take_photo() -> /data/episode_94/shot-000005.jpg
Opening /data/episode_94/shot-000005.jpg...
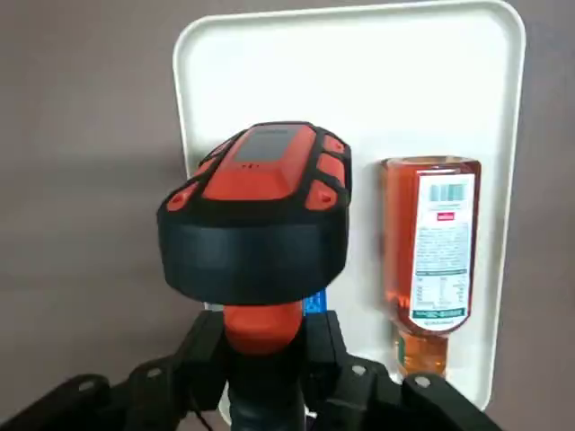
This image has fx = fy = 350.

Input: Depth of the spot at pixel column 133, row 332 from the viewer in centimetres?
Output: 33.3
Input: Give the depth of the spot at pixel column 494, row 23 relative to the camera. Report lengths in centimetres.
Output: 26.4
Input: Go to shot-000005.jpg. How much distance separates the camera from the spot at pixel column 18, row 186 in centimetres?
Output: 30.0
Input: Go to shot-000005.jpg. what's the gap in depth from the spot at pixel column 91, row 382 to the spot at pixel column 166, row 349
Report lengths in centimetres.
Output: 24.4
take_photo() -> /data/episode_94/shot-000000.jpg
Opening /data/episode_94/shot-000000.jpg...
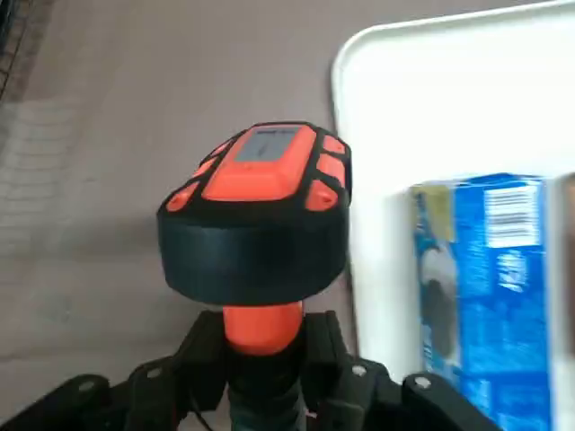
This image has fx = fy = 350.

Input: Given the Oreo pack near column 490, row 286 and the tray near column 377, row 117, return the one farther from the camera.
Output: tray
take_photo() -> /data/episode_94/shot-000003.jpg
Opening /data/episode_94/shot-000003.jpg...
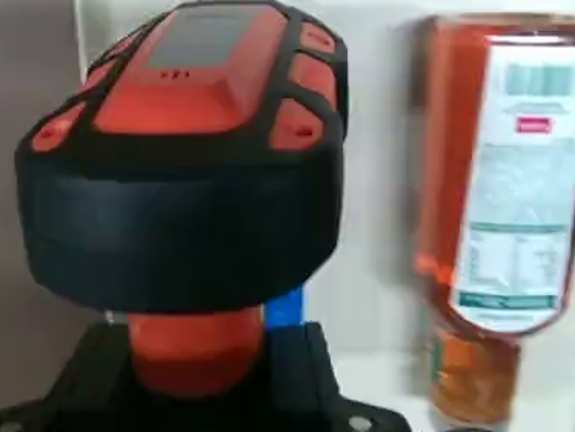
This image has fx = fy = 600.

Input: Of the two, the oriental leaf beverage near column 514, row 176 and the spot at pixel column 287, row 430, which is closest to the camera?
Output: spot at pixel column 287, row 430
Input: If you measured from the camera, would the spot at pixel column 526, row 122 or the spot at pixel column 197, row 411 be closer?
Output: spot at pixel column 197, row 411
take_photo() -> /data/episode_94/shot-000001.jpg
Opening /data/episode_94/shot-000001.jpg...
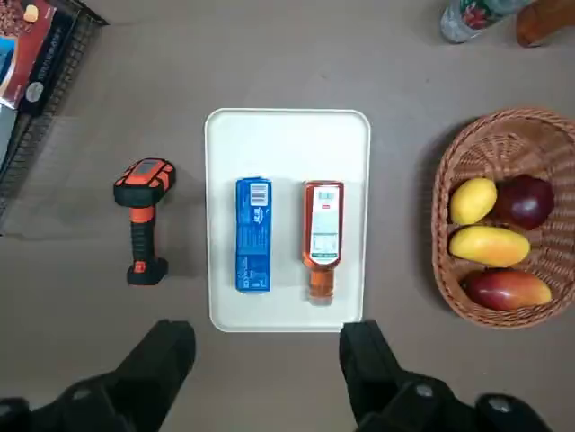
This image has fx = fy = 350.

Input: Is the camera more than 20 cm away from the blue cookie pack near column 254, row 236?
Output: Yep.
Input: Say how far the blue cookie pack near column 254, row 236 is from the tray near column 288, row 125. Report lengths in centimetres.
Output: 18.8
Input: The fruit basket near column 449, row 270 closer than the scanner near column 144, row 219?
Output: Nope.
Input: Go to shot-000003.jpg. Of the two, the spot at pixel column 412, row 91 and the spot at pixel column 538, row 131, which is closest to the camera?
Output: spot at pixel column 538, row 131
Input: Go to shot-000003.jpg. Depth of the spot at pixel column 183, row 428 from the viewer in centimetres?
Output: 11.7
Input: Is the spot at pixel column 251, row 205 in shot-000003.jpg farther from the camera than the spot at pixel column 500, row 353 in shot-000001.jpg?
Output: Nope.
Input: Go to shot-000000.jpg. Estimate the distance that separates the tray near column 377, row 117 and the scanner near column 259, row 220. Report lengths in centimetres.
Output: 19.0
